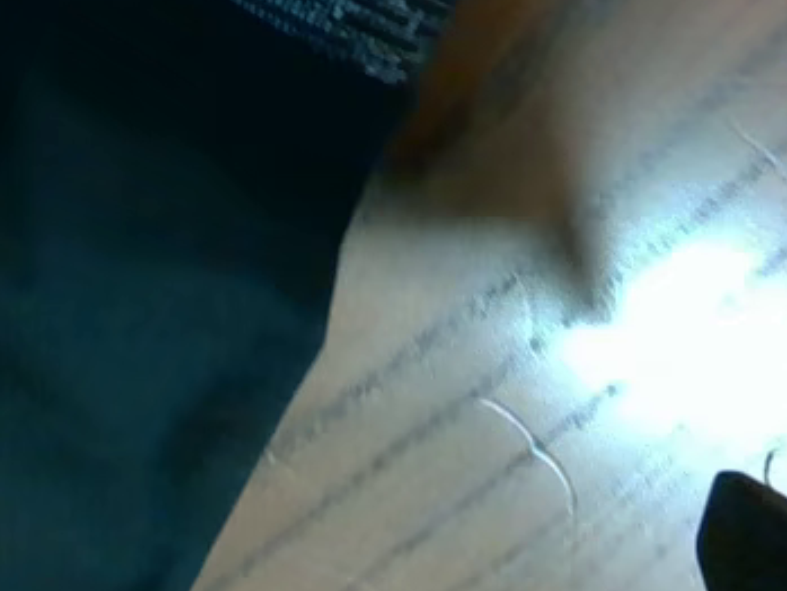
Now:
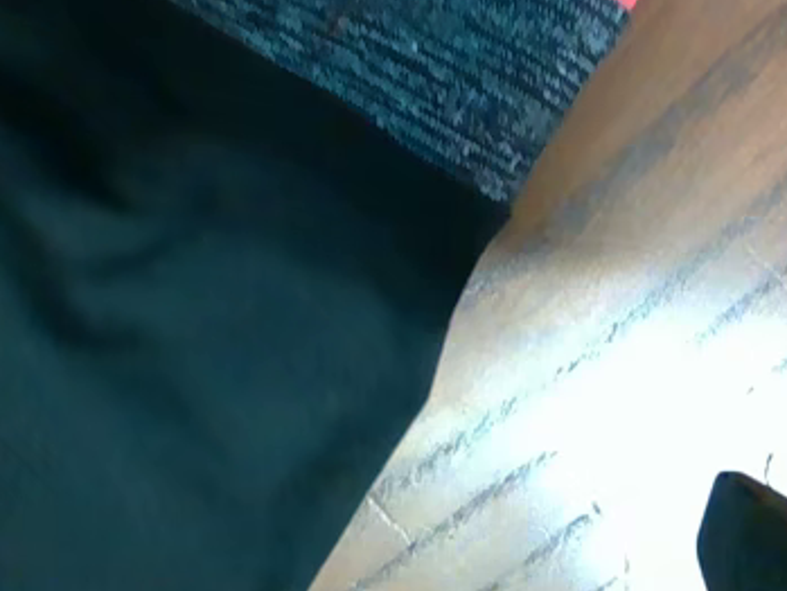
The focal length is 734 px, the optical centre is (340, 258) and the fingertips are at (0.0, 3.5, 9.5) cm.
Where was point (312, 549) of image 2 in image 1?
[204, 517]
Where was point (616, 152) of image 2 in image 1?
out of view
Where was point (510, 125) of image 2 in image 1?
out of view
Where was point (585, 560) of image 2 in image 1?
[526, 501]
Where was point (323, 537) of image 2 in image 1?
[216, 504]
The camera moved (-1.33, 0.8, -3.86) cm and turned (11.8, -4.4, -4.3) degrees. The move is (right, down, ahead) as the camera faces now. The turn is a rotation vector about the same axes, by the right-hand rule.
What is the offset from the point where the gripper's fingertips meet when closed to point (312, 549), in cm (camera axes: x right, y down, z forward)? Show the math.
Match in image 1: (204, 517)
Lens distortion: small
Corrected for the turn = (204, 517) rotated by (-11.8, 4.4, 4.3) degrees = (225, 688)
Parallax in y = 688 - 549 = 139 px
Pixels from centre = 688 - 258 = 430 px
Depth = (focal length · move down - pixels from centre · move ahead) / parallax = (734 · 0.8 - 430 · (-3.86)) / 139 = (587.2 - (-1659.8)) / 139 = 2247 / 139 = 16.2 cm
Right of the camera = (x - centre x) · depth / focal length = (312 - 340) · 16.2 / 734 = -0.6 cm
Down from the camera = (y - centre y) · depth / focal length = (549 - 258) · 16.2 / 734 = 6.4 cm
Offset = (right, down, depth) - fingertips = (-0.6, 6.4, 16.2) - (0.0, 3.5, 9.5) = (-0.6, 2.9, 6.7) cm
Would the fingertips close on that exact spot? no
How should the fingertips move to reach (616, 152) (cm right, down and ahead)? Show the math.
Match in image 1: out of view, so can't triangulate
Depth ≈ 13.7 cm
Right of the camera = (x - centre x) · depth / focal length = (616 - 340) · 13.7 / 734 = 5.2 cm
Down from the camera = (y - centre y) · depth / focal length = (152 - 258) · 13.7 / 734 = -2.0 cm
Offset = (right, down, depth) - fingertips = (5.2, -2.0, 13.7) - (0.0, 3.5, 9.5) = (5.2, -5.5, 4.2) cm
Would the fingertips close on that exact spot? no
